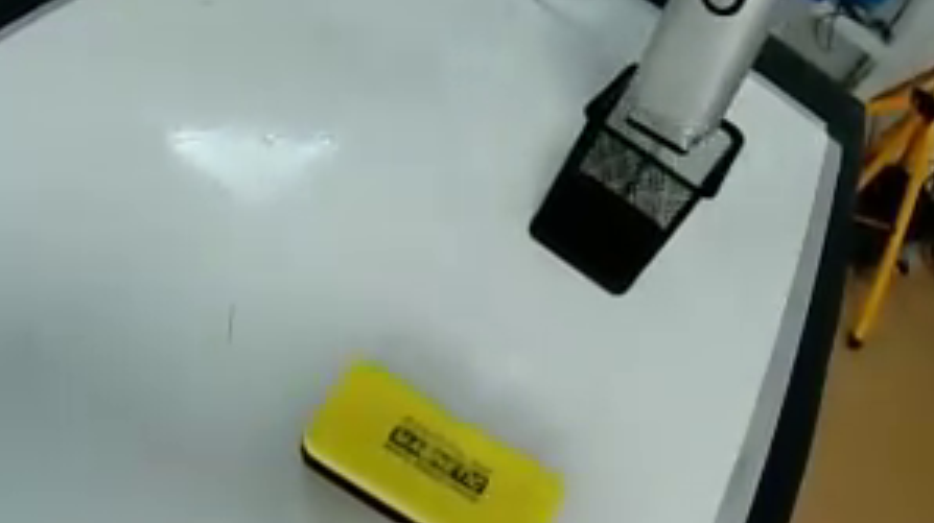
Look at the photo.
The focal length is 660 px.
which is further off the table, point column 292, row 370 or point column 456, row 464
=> Point column 456, row 464.
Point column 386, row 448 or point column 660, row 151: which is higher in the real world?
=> Point column 660, row 151.
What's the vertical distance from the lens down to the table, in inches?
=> About 11.2 inches.
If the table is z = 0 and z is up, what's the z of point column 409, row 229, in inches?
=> About 0.0 inches.
